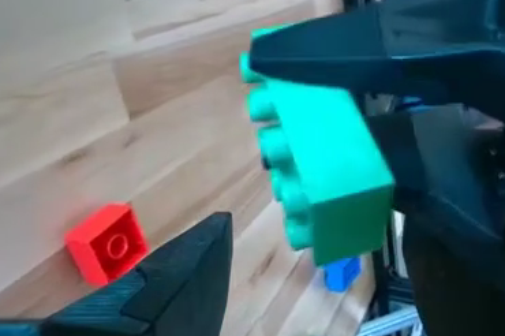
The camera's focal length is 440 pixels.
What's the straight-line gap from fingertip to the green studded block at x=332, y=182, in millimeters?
14 mm
